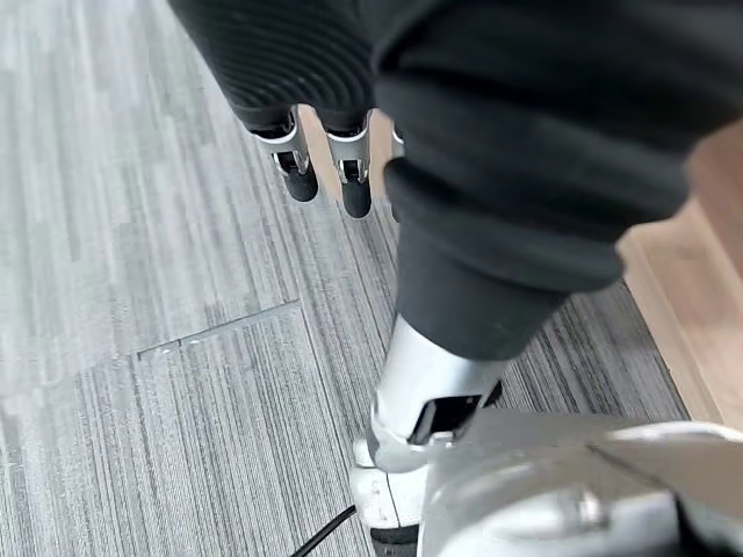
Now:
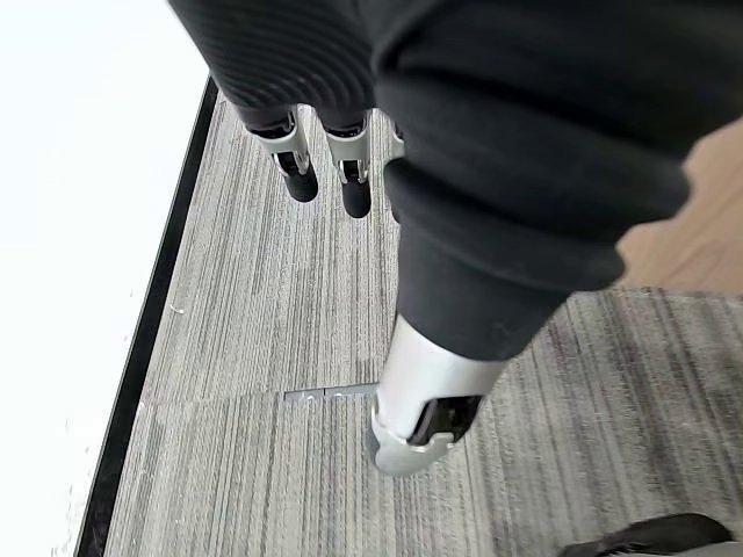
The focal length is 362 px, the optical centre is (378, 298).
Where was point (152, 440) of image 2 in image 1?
[9, 433]
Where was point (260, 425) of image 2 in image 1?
[121, 389]
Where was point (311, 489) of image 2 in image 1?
[187, 428]
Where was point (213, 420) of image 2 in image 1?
[68, 398]
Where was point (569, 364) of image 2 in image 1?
[384, 270]
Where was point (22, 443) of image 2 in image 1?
out of view
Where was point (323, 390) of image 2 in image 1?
[178, 341]
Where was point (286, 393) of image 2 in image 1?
[140, 354]
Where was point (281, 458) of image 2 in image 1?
[151, 412]
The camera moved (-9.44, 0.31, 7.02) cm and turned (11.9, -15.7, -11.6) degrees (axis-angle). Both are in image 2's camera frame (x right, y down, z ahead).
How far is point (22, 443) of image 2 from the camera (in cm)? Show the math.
Same point in image 1: out of view, so can't triangulate
Estimated depth ≈ 54.2 cm
